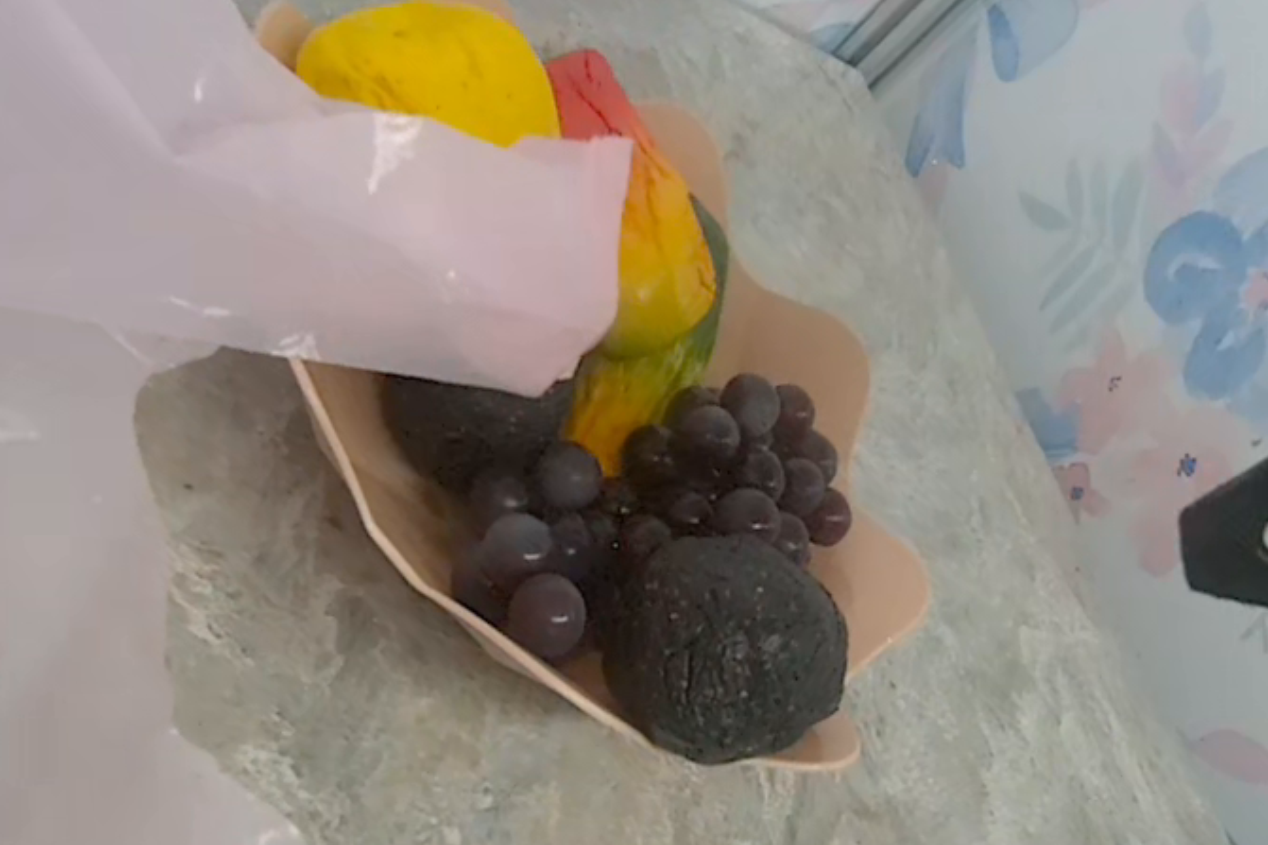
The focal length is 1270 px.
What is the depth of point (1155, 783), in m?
0.674
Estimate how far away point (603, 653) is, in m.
0.327
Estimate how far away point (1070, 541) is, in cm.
74.6
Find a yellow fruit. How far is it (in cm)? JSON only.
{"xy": [426, 57], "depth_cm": 31.3}
